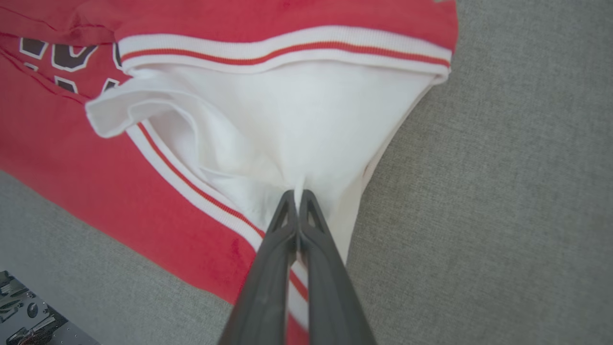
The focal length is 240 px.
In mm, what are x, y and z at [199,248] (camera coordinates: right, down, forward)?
(-54, 40, 120)

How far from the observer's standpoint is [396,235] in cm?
11.1

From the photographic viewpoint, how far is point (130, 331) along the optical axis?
13.1 centimetres

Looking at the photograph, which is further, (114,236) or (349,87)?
(114,236)

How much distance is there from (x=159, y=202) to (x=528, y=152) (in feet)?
0.61

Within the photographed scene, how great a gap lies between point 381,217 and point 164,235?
0.368ft

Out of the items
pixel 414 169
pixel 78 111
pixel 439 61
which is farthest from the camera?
pixel 78 111

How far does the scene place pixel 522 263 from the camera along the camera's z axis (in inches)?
4.05

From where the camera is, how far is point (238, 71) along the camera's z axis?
115mm

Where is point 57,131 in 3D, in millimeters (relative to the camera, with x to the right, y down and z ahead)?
(-153, -25, 138)

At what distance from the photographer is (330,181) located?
9.9 centimetres

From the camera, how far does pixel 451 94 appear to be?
0.381 feet

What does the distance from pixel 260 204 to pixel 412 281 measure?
78 mm

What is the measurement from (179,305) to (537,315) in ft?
0.57

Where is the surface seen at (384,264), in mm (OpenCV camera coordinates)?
(38, 44, 111)

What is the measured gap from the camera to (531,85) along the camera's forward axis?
11.4 centimetres

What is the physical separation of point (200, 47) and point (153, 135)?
48mm

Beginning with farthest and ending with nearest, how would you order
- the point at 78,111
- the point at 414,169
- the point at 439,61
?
the point at 78,111
the point at 414,169
the point at 439,61

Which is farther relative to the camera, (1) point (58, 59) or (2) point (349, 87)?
(1) point (58, 59)

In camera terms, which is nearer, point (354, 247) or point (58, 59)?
point (354, 247)

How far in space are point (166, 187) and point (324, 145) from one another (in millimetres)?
87

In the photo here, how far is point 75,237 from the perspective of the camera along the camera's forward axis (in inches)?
5.56

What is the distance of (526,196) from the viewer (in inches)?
4.19
